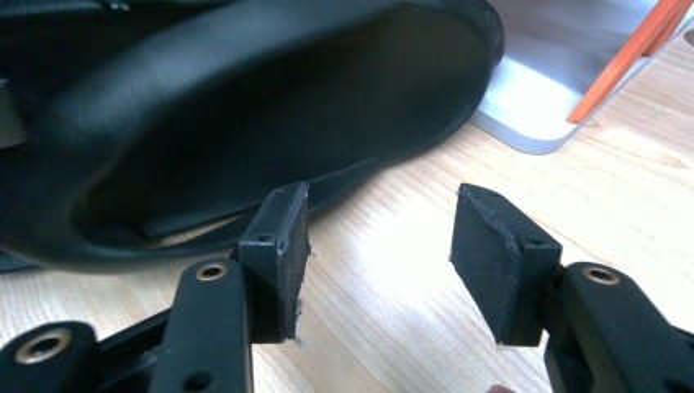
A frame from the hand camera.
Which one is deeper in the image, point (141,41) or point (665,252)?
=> point (665,252)
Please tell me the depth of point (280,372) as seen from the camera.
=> 0.144 m
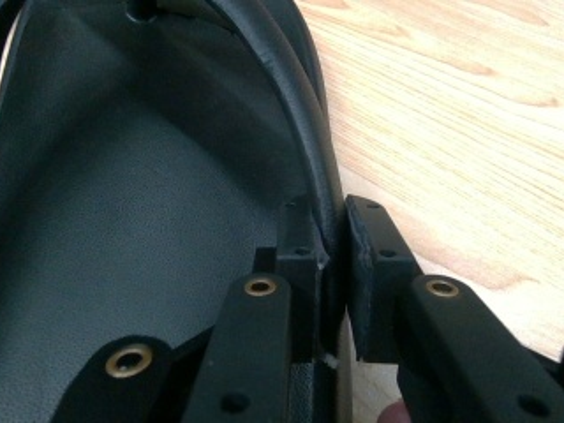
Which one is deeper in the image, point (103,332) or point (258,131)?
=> point (258,131)
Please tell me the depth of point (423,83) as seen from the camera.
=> 0.182 m
